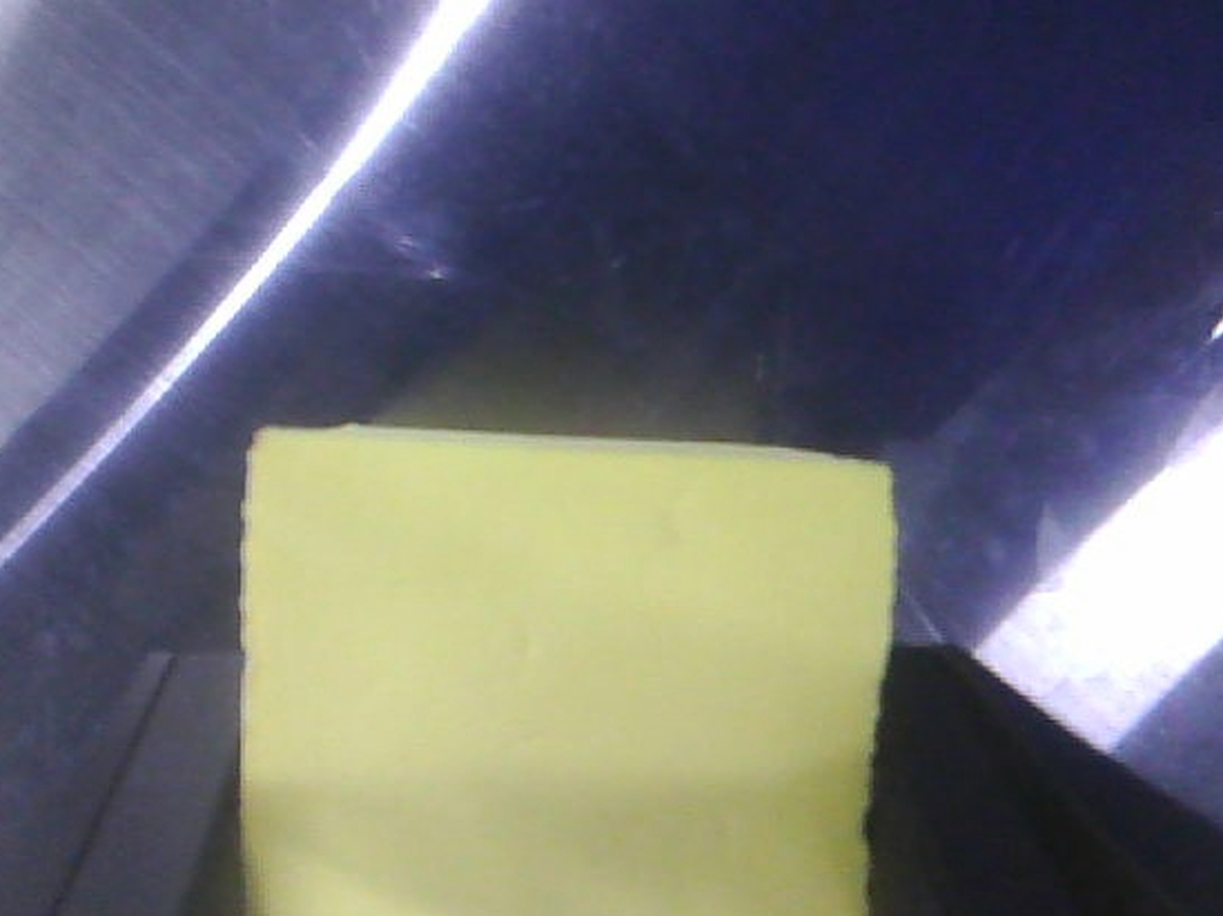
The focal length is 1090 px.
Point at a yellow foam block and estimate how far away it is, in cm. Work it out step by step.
Location: (555, 685)
Endpoints: (241, 711), (875, 715)
Apparent size = √((875 - 241)² + (715 - 711)²) = 634 px
Actual size ≈ 5.3 cm
Depth = focal length · actual size / apparent size = 1090 · 5.3 / 634 = 9.1 cm
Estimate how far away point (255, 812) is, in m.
0.09
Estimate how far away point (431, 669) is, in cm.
9.0
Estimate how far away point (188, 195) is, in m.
0.16
